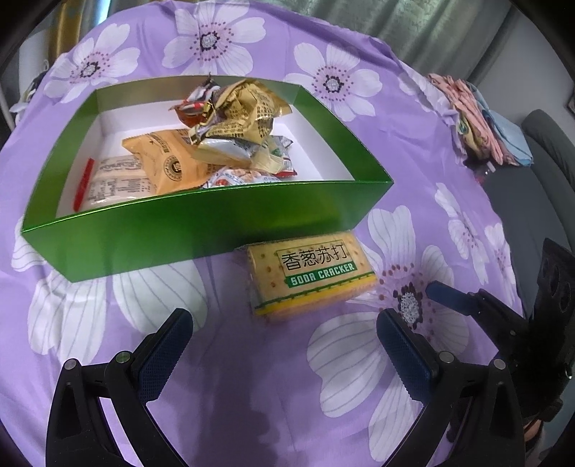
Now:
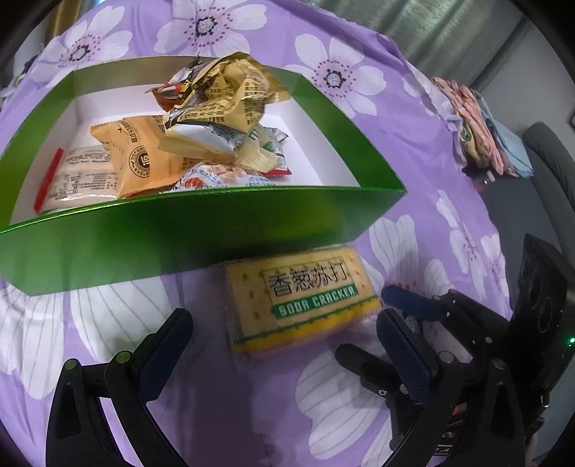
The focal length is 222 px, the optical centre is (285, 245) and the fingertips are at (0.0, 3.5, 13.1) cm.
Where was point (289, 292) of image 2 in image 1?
[298, 267]
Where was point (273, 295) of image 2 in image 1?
[286, 269]
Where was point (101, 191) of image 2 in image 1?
[137, 193]
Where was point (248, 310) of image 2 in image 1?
[266, 281]
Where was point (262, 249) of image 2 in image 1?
[276, 234]
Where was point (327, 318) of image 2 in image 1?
[330, 288]
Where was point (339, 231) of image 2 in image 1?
[339, 219]
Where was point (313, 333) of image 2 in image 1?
[319, 300]
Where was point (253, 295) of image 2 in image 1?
[270, 269]
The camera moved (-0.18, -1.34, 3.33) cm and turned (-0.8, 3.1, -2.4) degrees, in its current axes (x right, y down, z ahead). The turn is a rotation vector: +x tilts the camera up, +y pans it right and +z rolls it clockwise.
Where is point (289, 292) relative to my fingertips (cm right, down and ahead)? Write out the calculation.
Same point in image 1: (298, 267)
Lens distortion: small
Corrected for the turn = (298, 267) rotated by (0.8, -3.1, 2.4) degrees = (285, 264)
Parallax in y = 264 - 292 = -28 px
Pixels from centre = 264 - 245 = 19 px
Depth = (focal length * move down - pixels from centre * move ahead) / parallax = (222 * (-1.34) - 19 * 3.33) / (-28) = (-297.48 - 63.27) / (-28) = -360.75 / (-28) = 12.9 cm
Right of the camera = (x - centre x) * depth / focal length = (289 - 285) * 12.9 / 222 = 0.2 cm
Down from the camera = (y - centre y) * depth / focal length = (292 - 245) * 12.9 / 222 = 2.7 cm
From the fingertips = (right, down, depth) - fingertips = (0.2, 2.7, 12.9) - (0.0, 3.5, 13.1) = (0.2, -0.8, -0.2) cm
Between the fingers? yes
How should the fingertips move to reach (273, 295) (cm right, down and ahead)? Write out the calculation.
Same point in image 1: (286, 269)
Lens distortion: small
Corrected for the turn = (286, 269) rotated by (0.8, -3.1, 2.4) degrees = (273, 266)
Parallax in y = 266 - 295 = -29 px
Pixels from centre = 266 - 245 = 21 px
Depth = (focal length * move down - pixels from centre * move ahead) / parallax = (222 * (-1.34) - 21 * 3.33) / (-29) = (-297.48 - 69.93) / (-29) = -367.41 / (-29) = 12.7 cm
Right of the camera = (x - centre x) * depth / focal length = (273 - 285) * 12.7 / 222 = -0.7 cm
Down from the camera = (y - centre y) * depth / focal length = (295 - 245) * 12.7 / 222 = 2.9 cm
From the fingertips = (right, down, depth) - fingertips = (-0.7, 2.9, 12.7) - (0.0, 3.5, 13.1) = (-0.7, -0.6, -0.4) cm
Between the fingers? yes
